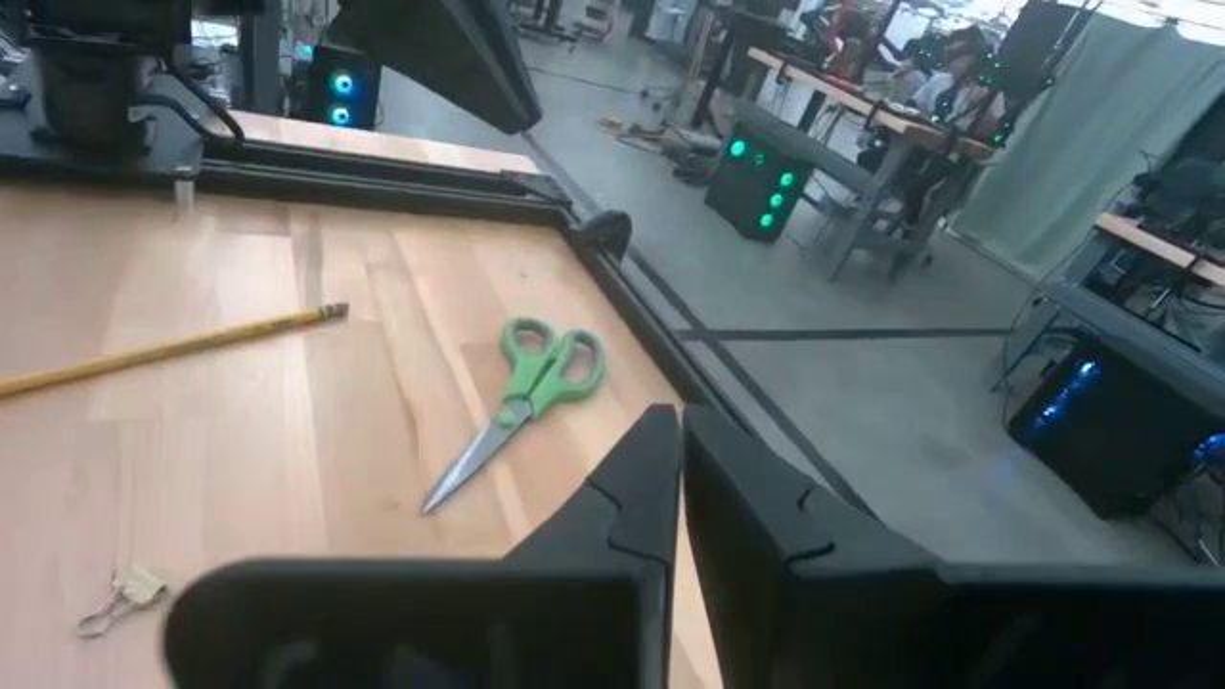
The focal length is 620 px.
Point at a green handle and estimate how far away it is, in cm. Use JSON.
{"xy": [556, 391], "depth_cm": 39.6}
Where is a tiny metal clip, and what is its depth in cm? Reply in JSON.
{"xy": [138, 590], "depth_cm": 23.0}
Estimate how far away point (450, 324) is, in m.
0.433
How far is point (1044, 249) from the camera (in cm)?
393.0
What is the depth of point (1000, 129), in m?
3.175
